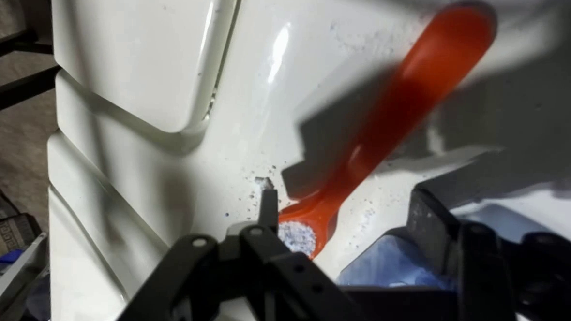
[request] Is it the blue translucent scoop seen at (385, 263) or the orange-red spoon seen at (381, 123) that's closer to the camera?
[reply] The orange-red spoon.
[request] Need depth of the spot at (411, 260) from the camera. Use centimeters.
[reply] 17.2 cm.
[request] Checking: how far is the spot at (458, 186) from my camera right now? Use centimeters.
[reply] 16.4 cm.
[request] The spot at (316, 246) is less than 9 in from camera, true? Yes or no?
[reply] Yes.
